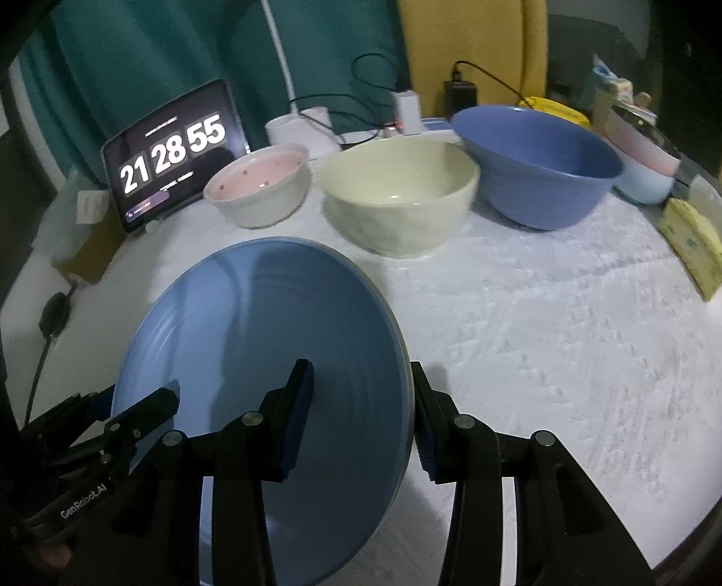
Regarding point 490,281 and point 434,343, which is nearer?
point 434,343

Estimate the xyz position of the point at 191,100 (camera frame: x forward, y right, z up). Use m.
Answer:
(0.292, -0.257, 0.298)

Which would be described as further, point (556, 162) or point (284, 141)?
point (284, 141)

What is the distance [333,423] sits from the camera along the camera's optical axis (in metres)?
0.113

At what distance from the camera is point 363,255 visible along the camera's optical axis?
0.230 m

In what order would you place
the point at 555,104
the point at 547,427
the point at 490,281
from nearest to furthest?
the point at 547,427
the point at 490,281
the point at 555,104

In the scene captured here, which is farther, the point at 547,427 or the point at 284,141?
the point at 284,141

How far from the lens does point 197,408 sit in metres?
0.138

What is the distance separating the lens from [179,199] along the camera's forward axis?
34.2 centimetres

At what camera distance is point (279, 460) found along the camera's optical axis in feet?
0.206

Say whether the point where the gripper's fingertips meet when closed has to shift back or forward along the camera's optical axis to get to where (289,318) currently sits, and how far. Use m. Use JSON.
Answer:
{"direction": "forward", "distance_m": 0.020}

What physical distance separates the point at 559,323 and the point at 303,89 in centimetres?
42.9

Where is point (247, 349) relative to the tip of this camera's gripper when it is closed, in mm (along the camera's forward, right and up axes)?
(22, -66, 4)

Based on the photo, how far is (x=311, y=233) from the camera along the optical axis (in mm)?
261

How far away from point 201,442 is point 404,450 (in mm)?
65

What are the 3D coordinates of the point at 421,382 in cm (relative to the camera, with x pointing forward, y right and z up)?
(9.8, 2.3, -3.3)

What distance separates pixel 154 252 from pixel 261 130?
0.882 feet

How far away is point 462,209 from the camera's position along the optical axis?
0.174 meters

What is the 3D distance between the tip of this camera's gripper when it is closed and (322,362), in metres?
0.018

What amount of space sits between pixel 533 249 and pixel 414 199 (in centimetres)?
12.0

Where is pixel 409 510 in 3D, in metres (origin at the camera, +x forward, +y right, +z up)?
(0.112, 0.027, -0.115)

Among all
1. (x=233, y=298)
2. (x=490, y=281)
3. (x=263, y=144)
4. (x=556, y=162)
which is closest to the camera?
(x=233, y=298)

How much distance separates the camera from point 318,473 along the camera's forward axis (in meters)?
0.101

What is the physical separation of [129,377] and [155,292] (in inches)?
5.60

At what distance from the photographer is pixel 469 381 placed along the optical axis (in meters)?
0.151

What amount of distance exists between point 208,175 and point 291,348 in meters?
0.344

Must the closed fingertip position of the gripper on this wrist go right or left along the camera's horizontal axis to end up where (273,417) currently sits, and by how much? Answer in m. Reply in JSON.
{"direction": "left", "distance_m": 0.028}
